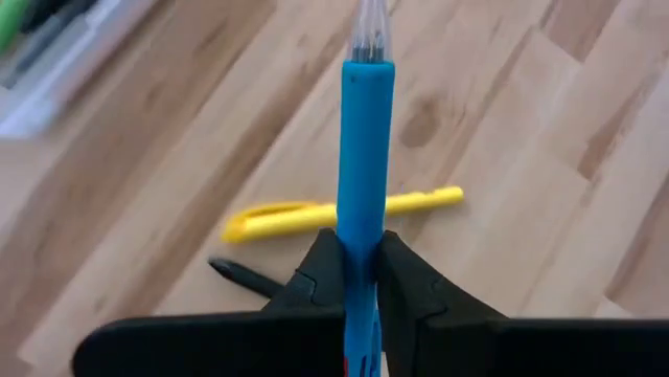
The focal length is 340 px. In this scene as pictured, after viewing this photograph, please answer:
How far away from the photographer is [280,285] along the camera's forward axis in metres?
0.185

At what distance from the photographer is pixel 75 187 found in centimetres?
17.8

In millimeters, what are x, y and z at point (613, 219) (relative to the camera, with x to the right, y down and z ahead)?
(181, 18, 219)

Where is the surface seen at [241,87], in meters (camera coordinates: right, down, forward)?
(-0.054, -0.060, 0.194)

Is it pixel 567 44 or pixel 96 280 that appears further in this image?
pixel 567 44

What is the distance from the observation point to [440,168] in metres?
0.206

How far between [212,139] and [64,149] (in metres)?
0.077

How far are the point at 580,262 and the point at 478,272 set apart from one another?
71 millimetres

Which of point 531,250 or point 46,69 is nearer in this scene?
point 46,69

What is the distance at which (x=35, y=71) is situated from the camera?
171mm

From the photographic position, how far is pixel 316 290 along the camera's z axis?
0.222 ft

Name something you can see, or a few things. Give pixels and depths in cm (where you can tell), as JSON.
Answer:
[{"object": "blue pen", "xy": [365, 157], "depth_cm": 8.6}, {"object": "yellow pen", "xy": [330, 214]}]

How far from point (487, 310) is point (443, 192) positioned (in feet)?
0.471

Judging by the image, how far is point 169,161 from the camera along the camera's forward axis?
185 mm

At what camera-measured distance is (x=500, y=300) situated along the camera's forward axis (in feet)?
0.671

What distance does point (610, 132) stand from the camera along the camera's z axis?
225 millimetres

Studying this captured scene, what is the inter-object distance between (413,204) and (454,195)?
0.085ft
